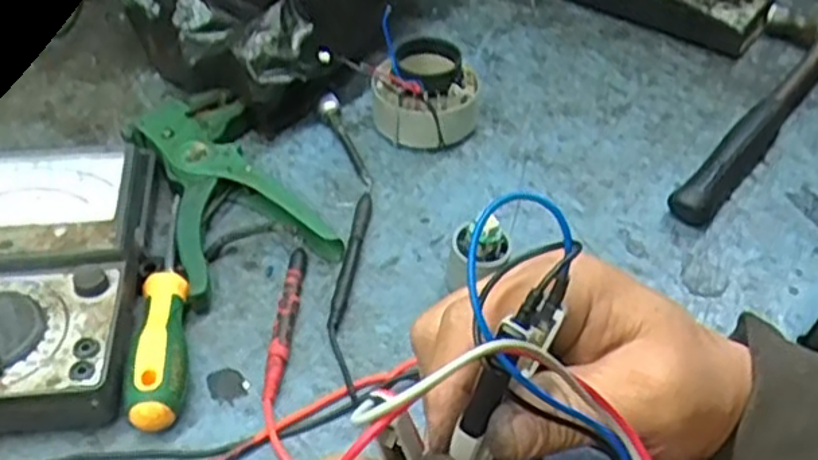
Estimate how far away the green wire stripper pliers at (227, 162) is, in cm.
51.0
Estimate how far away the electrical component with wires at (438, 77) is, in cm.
54.4
